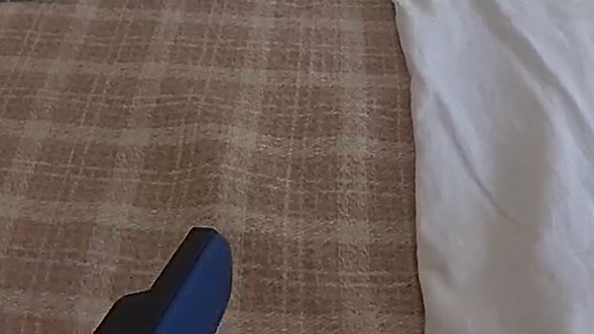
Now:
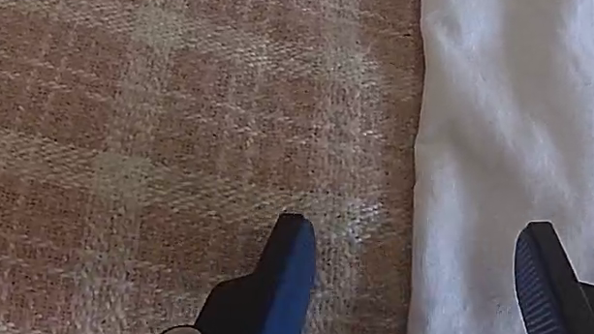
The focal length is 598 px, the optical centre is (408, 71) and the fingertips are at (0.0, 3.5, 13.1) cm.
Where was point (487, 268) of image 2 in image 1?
out of view
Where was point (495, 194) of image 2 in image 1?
out of view
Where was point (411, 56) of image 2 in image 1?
[415, 302]
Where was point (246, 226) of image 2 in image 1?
out of view
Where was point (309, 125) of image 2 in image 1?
out of view
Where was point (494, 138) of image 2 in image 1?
out of view
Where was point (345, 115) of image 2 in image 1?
out of view
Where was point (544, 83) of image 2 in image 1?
[524, 298]
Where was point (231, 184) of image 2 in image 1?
out of view
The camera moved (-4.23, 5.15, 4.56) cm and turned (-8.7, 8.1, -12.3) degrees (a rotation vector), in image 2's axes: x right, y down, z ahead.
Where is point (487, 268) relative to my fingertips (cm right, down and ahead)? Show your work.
Same point in image 1: out of view, so can't triangulate
Depth ≈ 13.7 cm
Right of the camera ≈ 1.9 cm
Down from the camera ≈ 4.7 cm
From the fingertips = (right, down, depth) - fingertips = (1.9, 4.7, 13.7) - (0.0, 3.5, 13.1) = (1.9, 1.2, 0.6) cm
Between the fingers? maybe
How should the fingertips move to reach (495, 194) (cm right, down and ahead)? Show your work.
Same point in image 1: out of view, so can't triangulate
Depth ≈ 15.0 cm
Right of the camera = (x - centre x) × depth / focal length = (495 - 408) × 15.0 / 598 = 2.2 cm
Down from the camera = (y - centre y) × depth / focal length = (194 - 71) × 15.0 / 598 = 3.1 cm
From the fingertips = (right, down, depth) - fingertips = (2.2, 3.1, 15.0) - (0.0, 3.5, 13.1) = (2.2, -0.4, 1.9) cm
Between the fingers? no
